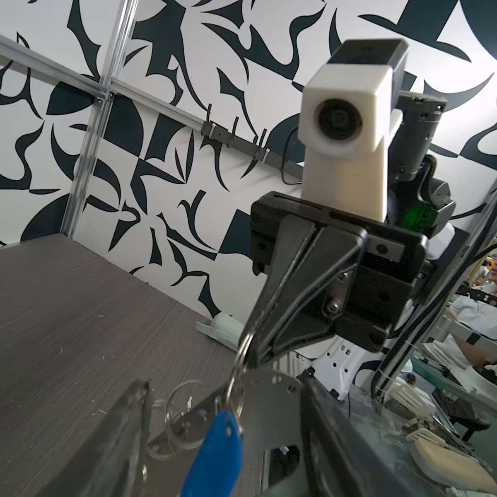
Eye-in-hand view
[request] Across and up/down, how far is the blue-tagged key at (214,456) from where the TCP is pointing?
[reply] 0.2 cm to the left and 2.1 cm down, then it's aligned.
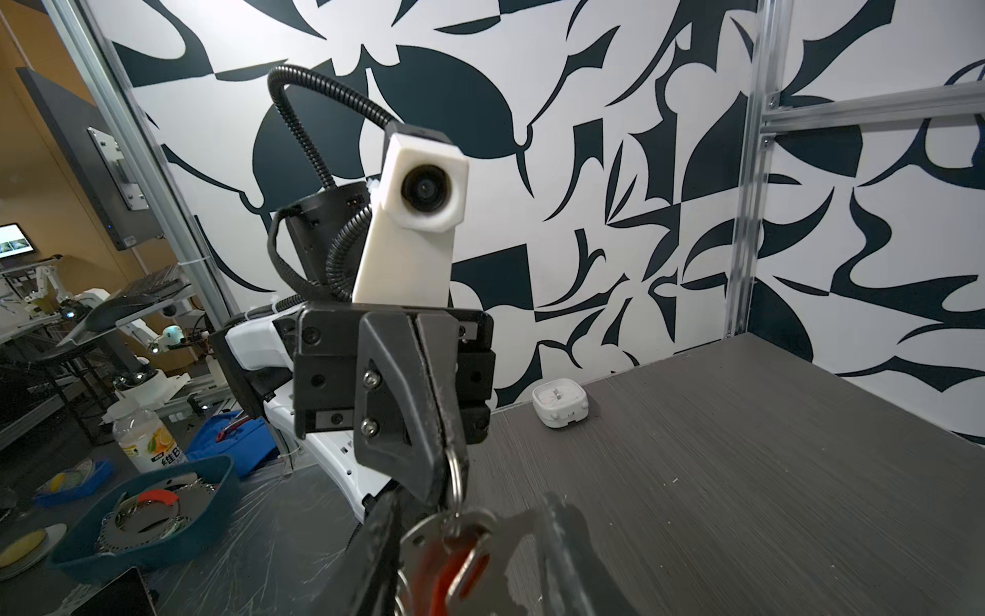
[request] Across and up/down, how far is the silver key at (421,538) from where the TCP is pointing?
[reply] 1.3 cm to the left and 1.4 cm down, then it's aligned.
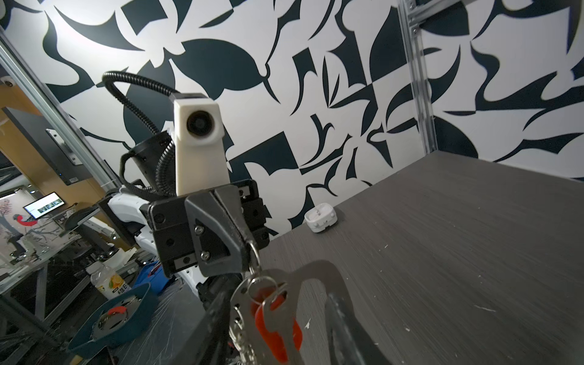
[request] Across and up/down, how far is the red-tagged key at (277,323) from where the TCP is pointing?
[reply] 0.1 cm to the right and 2.7 cm down, then it's aligned.
